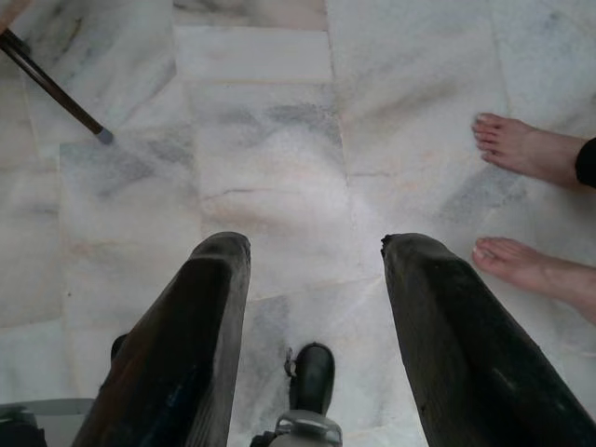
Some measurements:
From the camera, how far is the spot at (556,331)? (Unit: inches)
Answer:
25.6 inches
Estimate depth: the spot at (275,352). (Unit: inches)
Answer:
25.6 inches
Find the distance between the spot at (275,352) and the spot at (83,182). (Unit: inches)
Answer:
18.8 inches
